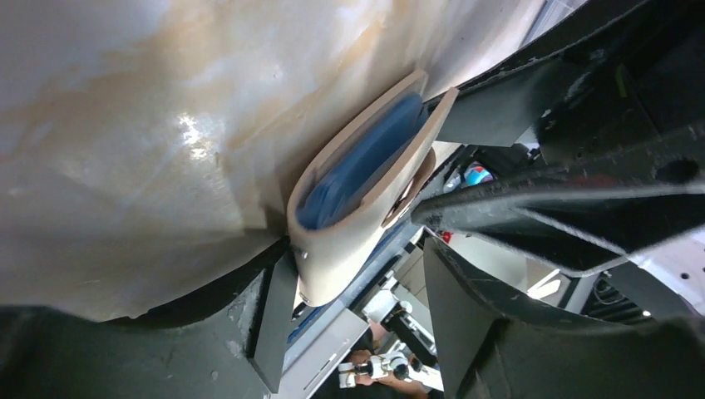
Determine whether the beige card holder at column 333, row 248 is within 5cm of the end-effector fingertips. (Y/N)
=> Y
